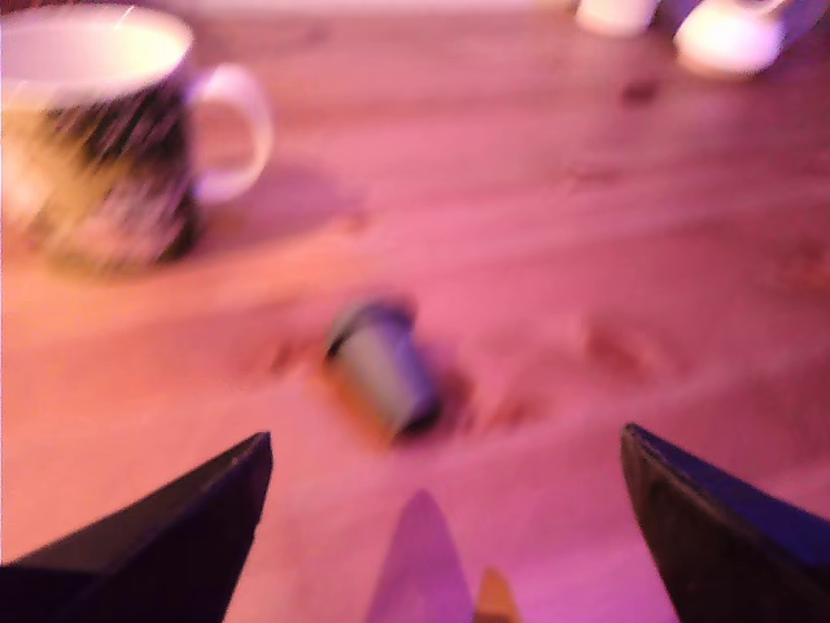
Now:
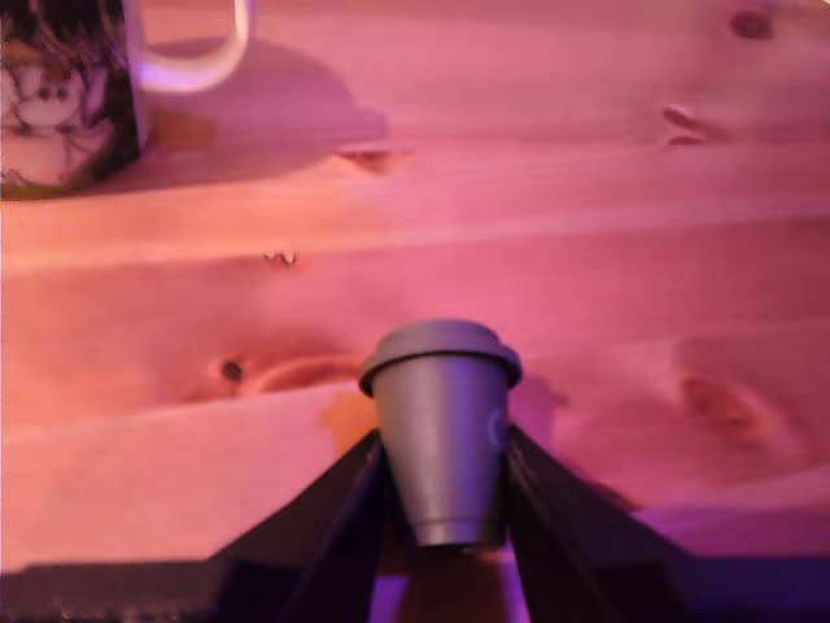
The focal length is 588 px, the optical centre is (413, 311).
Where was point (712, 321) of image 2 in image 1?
[608, 298]
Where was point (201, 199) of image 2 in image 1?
[239, 266]
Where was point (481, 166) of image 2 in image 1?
[433, 221]
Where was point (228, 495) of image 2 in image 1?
[281, 432]
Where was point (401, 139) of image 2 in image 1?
[373, 212]
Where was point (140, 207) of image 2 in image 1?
[200, 276]
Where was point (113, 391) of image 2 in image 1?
[199, 383]
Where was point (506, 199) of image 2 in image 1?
[452, 239]
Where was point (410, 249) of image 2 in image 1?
[386, 279]
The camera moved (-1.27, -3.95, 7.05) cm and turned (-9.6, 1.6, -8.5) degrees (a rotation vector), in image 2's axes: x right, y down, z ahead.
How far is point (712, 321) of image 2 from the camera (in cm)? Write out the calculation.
In image 1: (608, 298)
Lens distortion: small
With the camera's turn undone = (608, 298) rotated by (9.6, -1.6, 8.5) degrees = (600, 227)
Parallax in x = 600 - 712 = -112 px
Pixels from centre = 600 - 413 = 187 px
Depth = (focal length × move right - pixels from centre × move ahead) / parallax = (588 × (-1.27) - 187 × 7.05) / (-112) = (-746.76 - 1318.35) / (-112) = -2065.11 / (-112) = 18.4 cm
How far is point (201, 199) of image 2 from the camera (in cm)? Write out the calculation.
In image 1: (239, 266)
Lens distortion: small
With the camera's turn undone = (239, 266) rotated by (9.6, -1.6, 8.5) degrees = (232, 136)
Parallax in y = 136 - 199 = -63 px
Pixels from centre = 136 - 311 = -175 px
Depth = (focal length × move down - pixels from centre × move ahead) / parallax = (588 × (-3.95) - (-175) × 7.05) / (-63) = (-2322.6 - (-1233.75)) / (-63) = -1088.85 / (-63) = 17.3 cm
